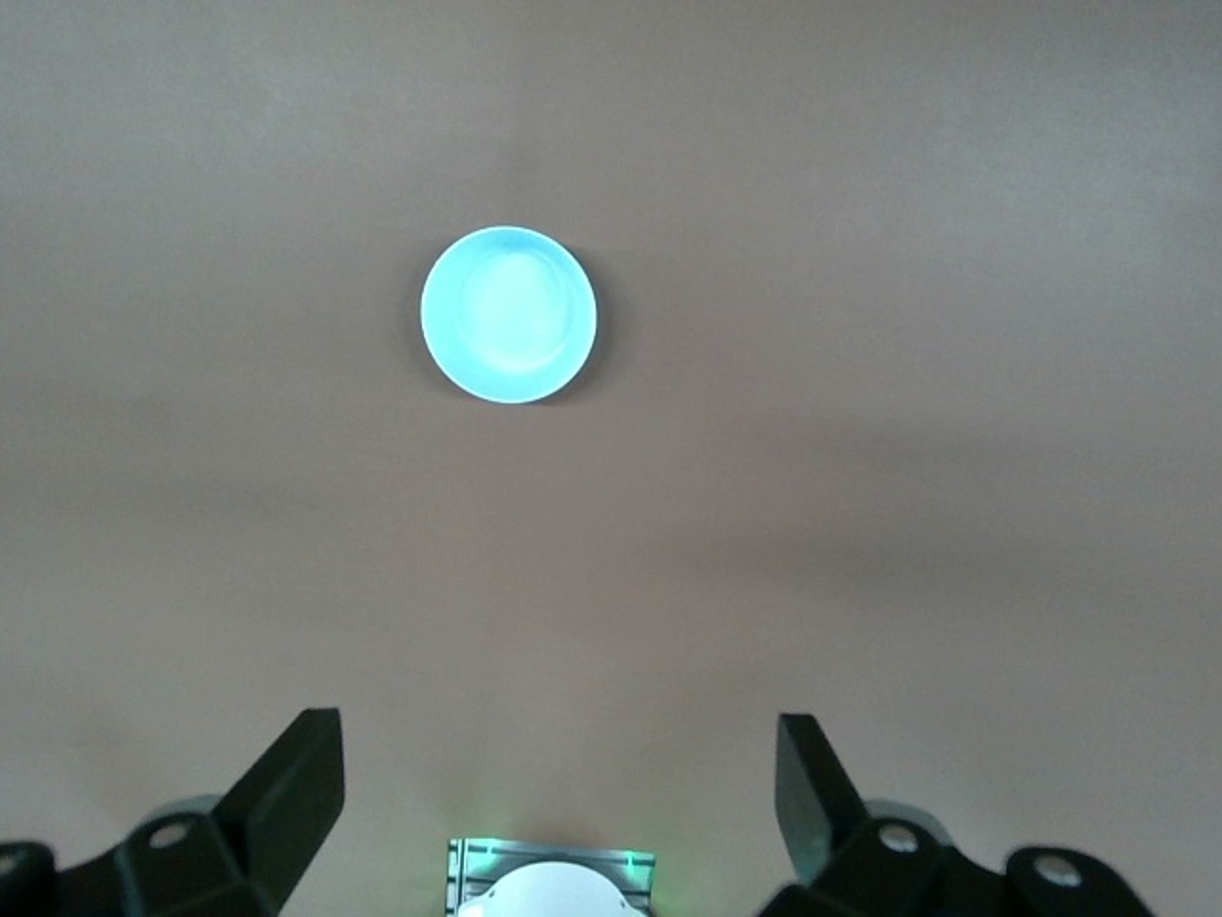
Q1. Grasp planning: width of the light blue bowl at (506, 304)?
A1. 120 millimeters

